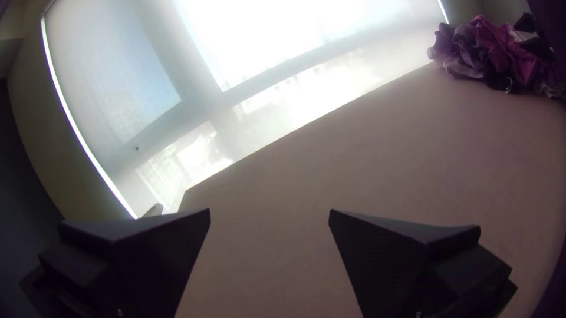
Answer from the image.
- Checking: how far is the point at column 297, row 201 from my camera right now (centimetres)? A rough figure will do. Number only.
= 27
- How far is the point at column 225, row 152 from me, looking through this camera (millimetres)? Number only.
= 711
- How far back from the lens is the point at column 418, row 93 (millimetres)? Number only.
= 347
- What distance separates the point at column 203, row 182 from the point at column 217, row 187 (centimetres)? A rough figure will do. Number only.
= 8
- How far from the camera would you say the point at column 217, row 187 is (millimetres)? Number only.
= 414
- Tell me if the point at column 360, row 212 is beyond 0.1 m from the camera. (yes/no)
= yes
